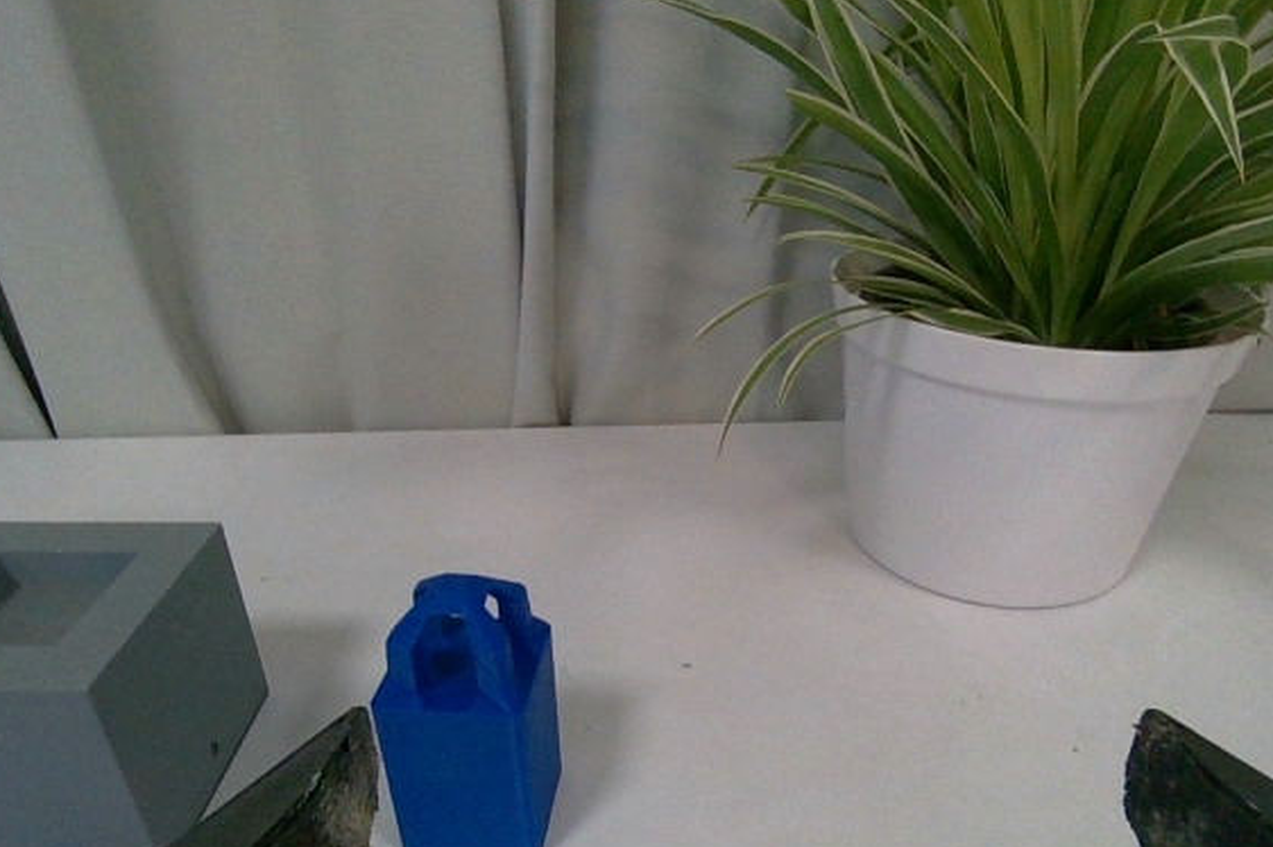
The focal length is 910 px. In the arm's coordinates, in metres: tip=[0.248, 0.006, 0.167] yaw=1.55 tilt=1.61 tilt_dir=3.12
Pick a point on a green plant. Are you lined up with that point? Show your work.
Green plant: at (1068, 157)
Going straight down, the gripper lands: below the picture
Offset right in the picture ≈ 0.141 m
Offset up in the picture ≈ 0.278 m
Picture right, in the arm's axes = (cos(yaw), sin(yaw)) = (cos(1.55), sin(1.55)) = (0.021, 1.000)
Picture up, in the arm's axes = (-sin(yaw), cos(yaw)) = (-1.000, 0.021)
Move = offset right * picture right + offset up * picture up = 0.141 * (0.021, 1.000) + 0.278 * (-1.000, 0.021) = (-0.275, 0.147) m
Target = tip + move = (0.248, 0.006) + (-0.275, 0.147) = (-0.027, 0.153) m
Distance to move = sqrt((-0.275)^2 + 0.147^2) = 0.312 m
Lined up (within 0.02 m)? 0.312 >= 0.02, so no
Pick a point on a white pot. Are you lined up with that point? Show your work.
White pot: at (1022, 460)
Going straight down, the gripper lands: below the picture
Offset right in the picture ≈ 0.136 m
Offset up in the picture ≈ 0.257 m
Picture right, in the arm's axes = (cos(yaw), sin(yaw)) = (cos(1.55), sin(1.55)) = (0.021, 1.000)
Picture up, in the arm's axes = (-sin(yaw), cos(yaw)) = (-1.000, 0.021)
Move = offset right * picture right + offset up * picture up = 0.136 * (0.021, 1.000) + 0.257 * (-1.000, 0.021) = (-0.254, 0.141) m
Target = tip + move = (0.248, 0.006) + (-0.254, 0.141) = (-0.006, 0.147) m
Distance to move = sqrt((-0.254)^2 + 0.141^2) = 0.291 m
Lined up (within 0.02 m)? 0.291 >= 0.02, so no
